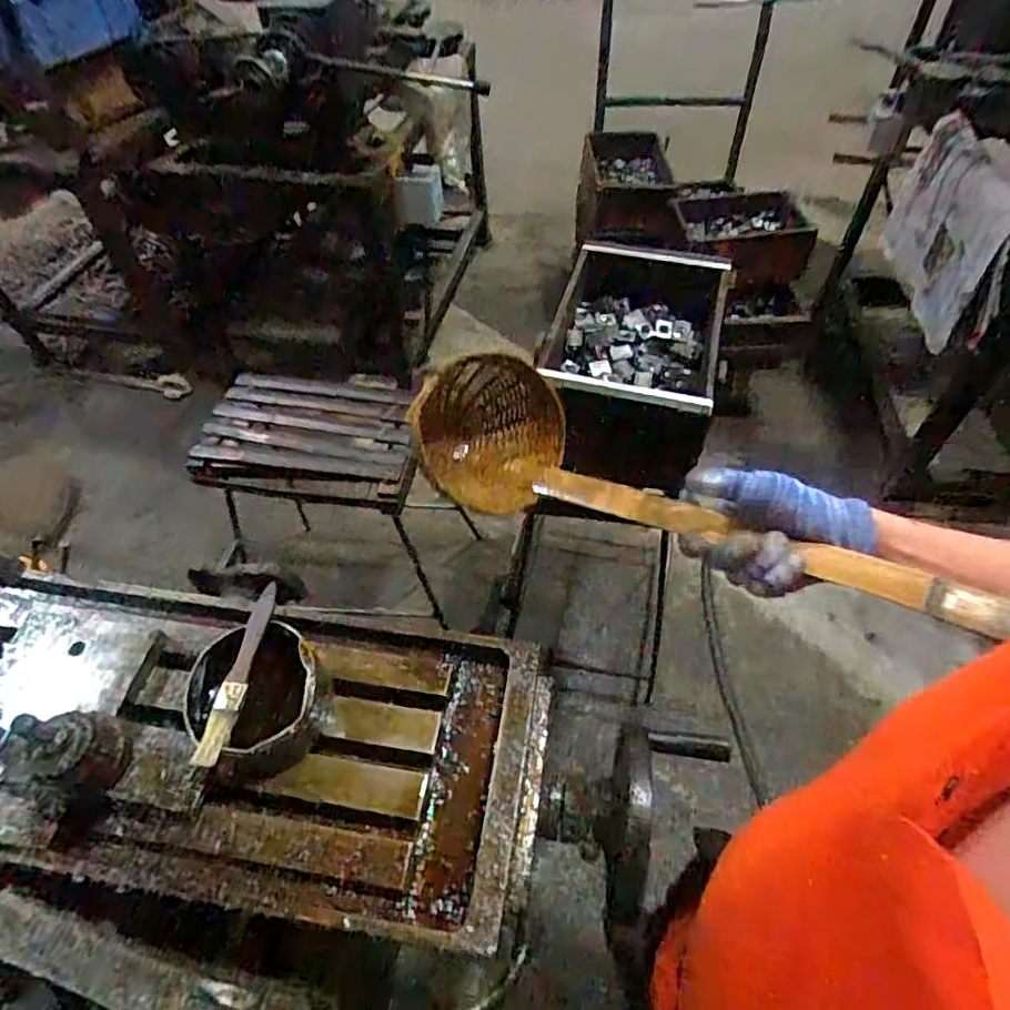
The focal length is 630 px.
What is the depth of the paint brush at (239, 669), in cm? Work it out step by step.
Edges: (274, 583), (202, 768)
Real size parallel to the image plane ≈ 16.0 cm
Size in the image = √((274 − 202)² + (768 − 583)²) = 199 px
Distance from the camera = focal length × real size / size in the image = 630 × 16.0 / 199 = 50.7 cm
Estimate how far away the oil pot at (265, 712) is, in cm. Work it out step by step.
Edges: (274, 618), (273, 777)
Real size parallel to the image plane ≈ 13.3 cm
Size in the image = √((274 − 273)² + (777 − 618)²) = 159 px
Distance from the camera = focal length × real size / size in the image = 630 × 13.3 / 159 = 52.7 cm
